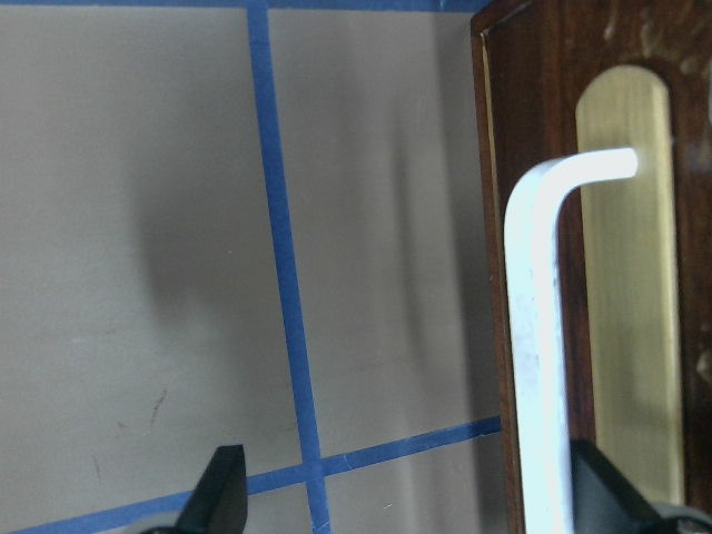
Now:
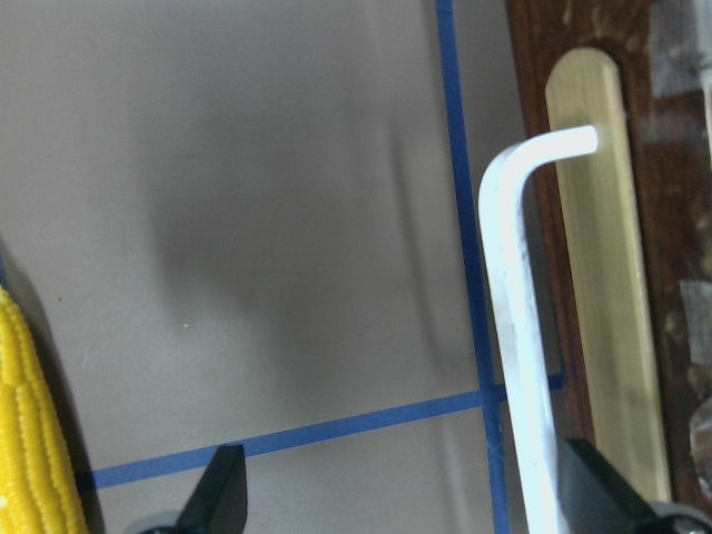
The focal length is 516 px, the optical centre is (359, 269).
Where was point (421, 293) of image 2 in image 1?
[233, 357]
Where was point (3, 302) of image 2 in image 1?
out of view
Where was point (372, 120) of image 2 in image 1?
[172, 163]
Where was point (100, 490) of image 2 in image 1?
out of view
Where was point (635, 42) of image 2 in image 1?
moved
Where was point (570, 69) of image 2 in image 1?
moved
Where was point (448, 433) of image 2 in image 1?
[266, 511]
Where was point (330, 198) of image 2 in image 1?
[120, 251]
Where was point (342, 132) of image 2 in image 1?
[134, 176]
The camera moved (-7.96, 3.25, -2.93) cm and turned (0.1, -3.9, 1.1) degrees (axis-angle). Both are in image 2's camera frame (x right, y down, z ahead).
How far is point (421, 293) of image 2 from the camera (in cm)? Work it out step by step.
In image 1: (233, 357)
Lens distortion: small
Without the rotation = (233, 357) rotated by (-0.1, 3.9, -1.1) degrees = (271, 359)
Disparity in x = 271 − 421 = -150 px
Pixels from centre = 271 − 359 = -88 px
Depth = (focal length × move right − pixels from centre × move ahead) ÷ disparity = (516 × (-7.96) − (-88) × (-2.93)) ÷ (-150) = (-4107.36 − 257.84) ÷ (-150) = -4365.2 ÷ (-150) = 29.1 cm
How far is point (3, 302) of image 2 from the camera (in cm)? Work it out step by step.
In image 1: out of view, so can't triangulate
Depth by eye ≈ 22.4 cm
